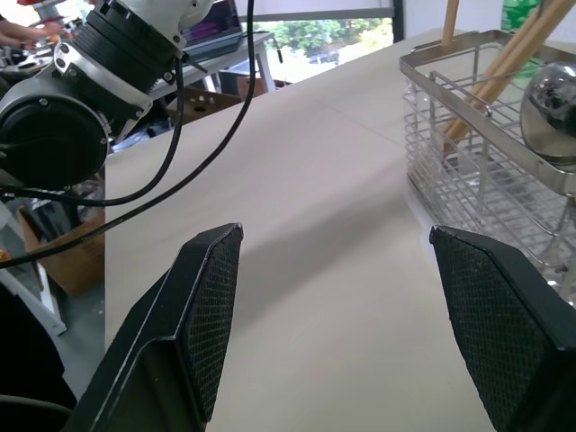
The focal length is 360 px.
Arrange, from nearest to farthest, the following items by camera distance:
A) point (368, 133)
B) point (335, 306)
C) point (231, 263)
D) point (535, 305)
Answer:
1. point (535, 305)
2. point (231, 263)
3. point (335, 306)
4. point (368, 133)

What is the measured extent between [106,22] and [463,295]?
250 mm

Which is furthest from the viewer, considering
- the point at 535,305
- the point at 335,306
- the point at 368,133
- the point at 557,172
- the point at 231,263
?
the point at 368,133

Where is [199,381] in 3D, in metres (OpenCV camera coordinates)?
(-0.015, 0.030, 0.064)

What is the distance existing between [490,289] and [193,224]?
0.38 meters

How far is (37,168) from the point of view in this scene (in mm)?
226

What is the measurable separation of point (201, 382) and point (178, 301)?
16 mm

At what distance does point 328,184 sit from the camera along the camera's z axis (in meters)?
0.43

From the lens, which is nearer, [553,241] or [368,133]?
[553,241]

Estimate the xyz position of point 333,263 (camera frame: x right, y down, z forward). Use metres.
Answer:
(0.045, 0.044, 0.325)

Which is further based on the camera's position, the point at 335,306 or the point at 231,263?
the point at 335,306

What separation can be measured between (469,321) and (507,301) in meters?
0.02

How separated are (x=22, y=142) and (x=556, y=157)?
11.24 inches

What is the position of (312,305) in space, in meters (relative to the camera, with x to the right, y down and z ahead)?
(0.024, 0.074, 0.292)

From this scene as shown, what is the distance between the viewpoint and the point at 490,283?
7.0 cm

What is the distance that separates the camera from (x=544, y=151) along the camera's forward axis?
15.9 centimetres

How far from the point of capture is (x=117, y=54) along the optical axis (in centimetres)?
22.9

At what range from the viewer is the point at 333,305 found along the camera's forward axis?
0.29 meters

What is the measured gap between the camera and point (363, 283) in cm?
29.7

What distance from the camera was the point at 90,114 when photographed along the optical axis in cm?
22.6

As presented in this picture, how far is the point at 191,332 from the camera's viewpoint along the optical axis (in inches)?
2.40

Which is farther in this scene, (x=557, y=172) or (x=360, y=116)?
(x=360, y=116)

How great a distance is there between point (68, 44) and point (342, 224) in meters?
0.27
